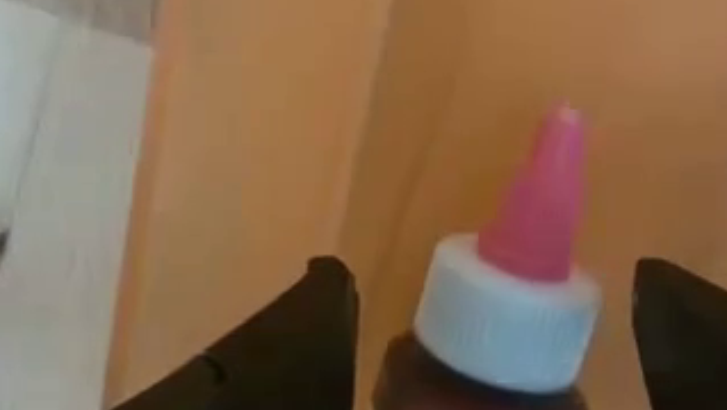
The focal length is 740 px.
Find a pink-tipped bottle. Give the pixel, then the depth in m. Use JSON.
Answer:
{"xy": [491, 361], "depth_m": 0.108}

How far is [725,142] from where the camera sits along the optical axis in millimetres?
124

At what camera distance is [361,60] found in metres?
0.134

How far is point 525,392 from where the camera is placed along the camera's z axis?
0.357 feet

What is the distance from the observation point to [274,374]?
7.2cm

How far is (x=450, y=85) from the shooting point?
13.2 cm

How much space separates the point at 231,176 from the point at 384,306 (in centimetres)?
3.9

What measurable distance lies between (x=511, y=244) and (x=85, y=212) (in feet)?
0.290

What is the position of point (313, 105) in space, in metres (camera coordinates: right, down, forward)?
(-0.009, -0.019, 0.138)

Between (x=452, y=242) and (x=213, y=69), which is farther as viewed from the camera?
(x=213, y=69)

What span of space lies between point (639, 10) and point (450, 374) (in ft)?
0.227

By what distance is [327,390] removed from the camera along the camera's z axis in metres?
0.086

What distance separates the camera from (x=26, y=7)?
14.5 cm

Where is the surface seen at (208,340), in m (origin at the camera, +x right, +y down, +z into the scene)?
(-0.031, 0.027, 0.154)

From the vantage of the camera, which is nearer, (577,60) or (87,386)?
(577,60)

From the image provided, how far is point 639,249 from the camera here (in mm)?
132

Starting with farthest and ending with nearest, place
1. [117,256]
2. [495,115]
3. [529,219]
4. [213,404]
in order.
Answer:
[117,256] → [495,115] → [529,219] → [213,404]

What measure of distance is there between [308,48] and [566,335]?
6.8cm
